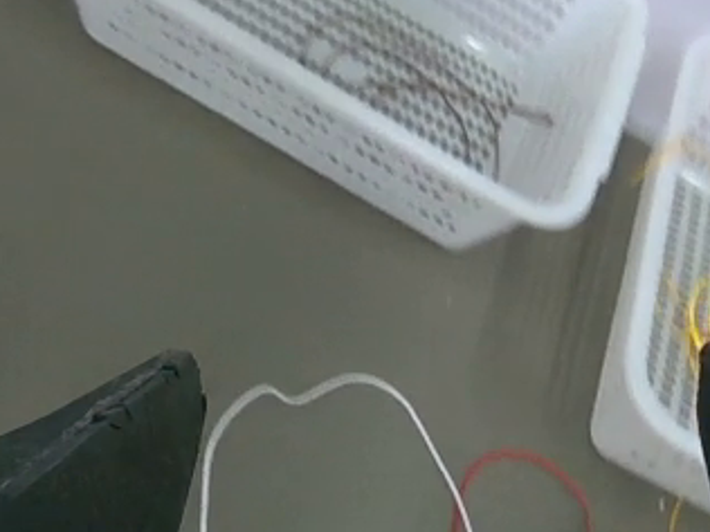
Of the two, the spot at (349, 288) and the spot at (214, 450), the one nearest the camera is the spot at (214, 450).
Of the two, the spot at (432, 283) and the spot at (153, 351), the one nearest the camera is the spot at (153, 351).
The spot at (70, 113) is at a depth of 0.524 metres.
